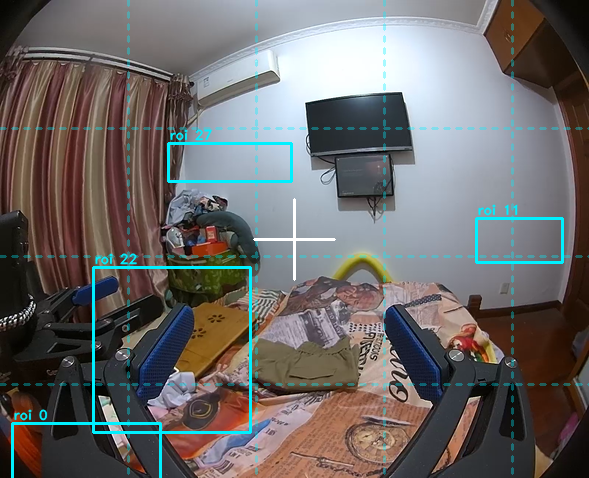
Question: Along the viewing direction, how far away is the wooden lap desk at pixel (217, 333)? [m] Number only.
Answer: 0.84

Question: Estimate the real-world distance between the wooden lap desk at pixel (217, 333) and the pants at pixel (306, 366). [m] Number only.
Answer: 0.45

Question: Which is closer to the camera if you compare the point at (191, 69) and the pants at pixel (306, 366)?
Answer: pants at pixel (306, 366)

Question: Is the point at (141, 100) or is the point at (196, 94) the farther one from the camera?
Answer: point at (196, 94)

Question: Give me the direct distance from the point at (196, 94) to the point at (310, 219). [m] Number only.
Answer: 1.82

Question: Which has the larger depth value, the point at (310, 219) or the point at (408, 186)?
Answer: point at (310, 219)

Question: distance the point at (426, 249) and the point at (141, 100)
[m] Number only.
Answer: 2.76

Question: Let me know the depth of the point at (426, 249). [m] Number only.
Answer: 1.43

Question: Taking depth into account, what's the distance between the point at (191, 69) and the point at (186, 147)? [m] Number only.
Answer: 0.91

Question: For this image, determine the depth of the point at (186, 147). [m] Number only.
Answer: 2.10

